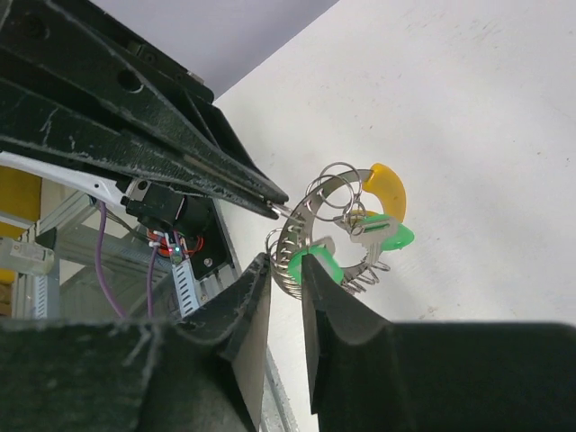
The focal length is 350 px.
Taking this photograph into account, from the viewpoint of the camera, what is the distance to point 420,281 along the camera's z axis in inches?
15.72

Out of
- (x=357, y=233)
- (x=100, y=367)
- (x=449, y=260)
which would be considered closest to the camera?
(x=100, y=367)

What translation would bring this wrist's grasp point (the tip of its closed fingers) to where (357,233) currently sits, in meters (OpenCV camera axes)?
(0.040, -0.009, 0.047)

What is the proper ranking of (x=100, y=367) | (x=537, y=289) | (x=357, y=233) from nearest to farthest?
1. (x=100, y=367)
2. (x=357, y=233)
3. (x=537, y=289)

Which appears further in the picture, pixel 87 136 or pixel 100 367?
pixel 87 136

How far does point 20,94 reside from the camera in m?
0.12

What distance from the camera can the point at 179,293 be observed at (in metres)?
0.57

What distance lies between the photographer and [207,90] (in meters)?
0.20

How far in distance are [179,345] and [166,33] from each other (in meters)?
0.73

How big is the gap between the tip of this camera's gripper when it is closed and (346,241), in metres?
0.32

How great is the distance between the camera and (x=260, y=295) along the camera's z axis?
0.323 feet

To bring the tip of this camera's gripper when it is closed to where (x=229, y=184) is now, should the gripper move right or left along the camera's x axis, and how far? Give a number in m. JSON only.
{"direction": "left", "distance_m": 0.025}

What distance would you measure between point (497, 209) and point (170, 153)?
37.3cm

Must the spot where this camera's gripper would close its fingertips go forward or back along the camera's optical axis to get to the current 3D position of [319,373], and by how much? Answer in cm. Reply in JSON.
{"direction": "back", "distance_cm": 8.8}

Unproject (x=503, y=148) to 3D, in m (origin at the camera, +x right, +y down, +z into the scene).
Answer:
(0.253, -0.083, 0.410)

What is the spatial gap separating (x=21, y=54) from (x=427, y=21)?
0.57m

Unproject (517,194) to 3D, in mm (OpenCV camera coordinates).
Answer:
(252, -26, 385)

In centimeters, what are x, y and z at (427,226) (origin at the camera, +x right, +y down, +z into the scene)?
(16.5, 0.9, 41.9)

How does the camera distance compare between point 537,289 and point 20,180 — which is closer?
point 537,289

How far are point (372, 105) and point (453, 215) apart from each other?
21.2 cm

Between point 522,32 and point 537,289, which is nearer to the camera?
point 537,289

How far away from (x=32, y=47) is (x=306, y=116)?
48.5 cm

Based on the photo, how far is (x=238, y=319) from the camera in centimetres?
7.9

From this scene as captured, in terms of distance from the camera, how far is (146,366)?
31 millimetres

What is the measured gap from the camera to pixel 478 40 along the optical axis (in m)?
0.48

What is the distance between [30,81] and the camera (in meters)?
0.12

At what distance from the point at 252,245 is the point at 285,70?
1.107 feet
